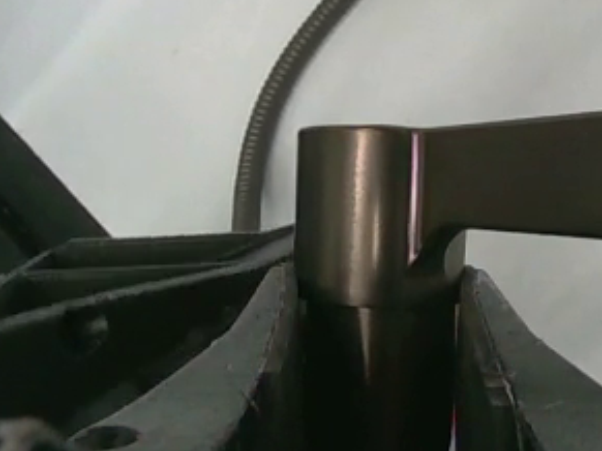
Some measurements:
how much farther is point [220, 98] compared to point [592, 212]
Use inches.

13.8 inches

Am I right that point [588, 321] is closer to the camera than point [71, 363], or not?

no

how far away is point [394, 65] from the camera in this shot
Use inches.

16.3 inches

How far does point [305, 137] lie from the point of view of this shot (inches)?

5.1 inches

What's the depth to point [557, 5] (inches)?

15.5 inches

